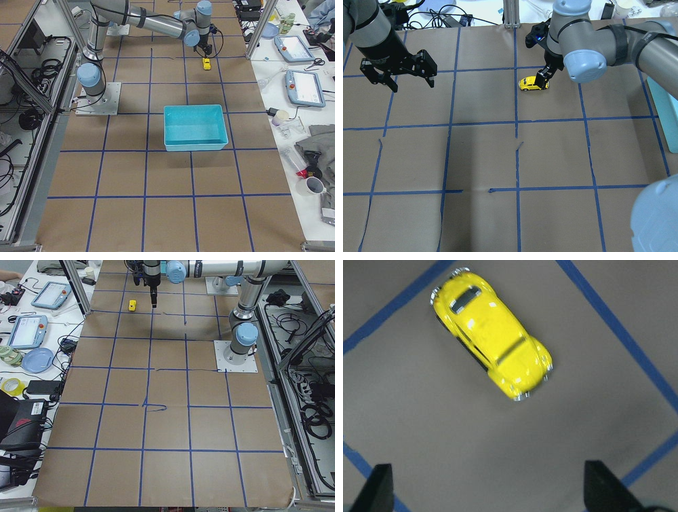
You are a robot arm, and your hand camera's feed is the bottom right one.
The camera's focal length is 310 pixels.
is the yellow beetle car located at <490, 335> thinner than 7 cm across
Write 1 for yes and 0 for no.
1
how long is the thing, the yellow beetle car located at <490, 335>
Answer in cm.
10.8 cm
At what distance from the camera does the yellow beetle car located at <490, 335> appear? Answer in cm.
23.1 cm
